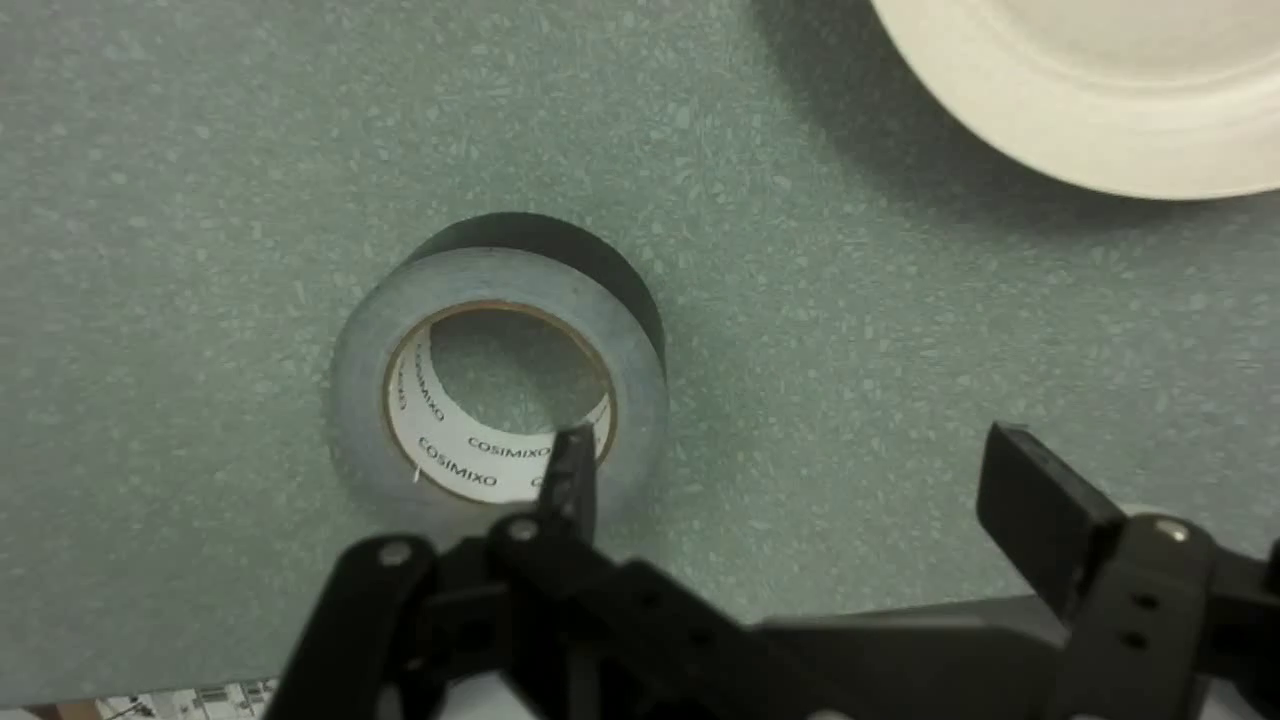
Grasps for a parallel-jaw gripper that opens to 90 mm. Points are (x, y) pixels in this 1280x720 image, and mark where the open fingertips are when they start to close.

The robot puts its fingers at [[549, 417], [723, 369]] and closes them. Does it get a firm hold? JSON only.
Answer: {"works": true}

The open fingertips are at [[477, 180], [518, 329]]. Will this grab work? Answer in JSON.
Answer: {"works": true}

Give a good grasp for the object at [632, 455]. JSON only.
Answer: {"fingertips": [[341, 289], [460, 341]]}

